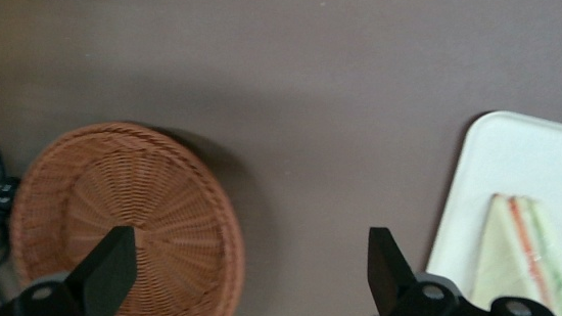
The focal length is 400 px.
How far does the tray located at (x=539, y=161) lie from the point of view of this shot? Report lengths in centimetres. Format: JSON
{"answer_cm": 41.2}
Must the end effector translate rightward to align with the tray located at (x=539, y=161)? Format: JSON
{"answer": true}
